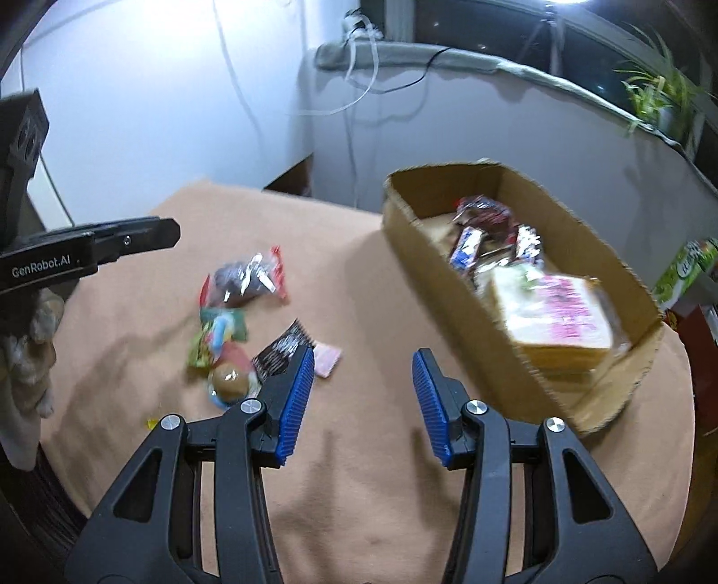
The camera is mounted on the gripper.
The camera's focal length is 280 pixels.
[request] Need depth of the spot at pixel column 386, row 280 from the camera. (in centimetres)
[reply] 24.0
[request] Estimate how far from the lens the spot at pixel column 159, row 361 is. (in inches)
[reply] 7.2
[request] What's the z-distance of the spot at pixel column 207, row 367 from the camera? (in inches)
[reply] 6.8
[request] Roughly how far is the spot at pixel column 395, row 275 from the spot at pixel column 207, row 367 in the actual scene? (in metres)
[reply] 0.172
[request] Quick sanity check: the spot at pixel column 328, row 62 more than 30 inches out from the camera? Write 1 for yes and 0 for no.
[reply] 0
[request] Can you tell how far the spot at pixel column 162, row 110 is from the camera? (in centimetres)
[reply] 29.4
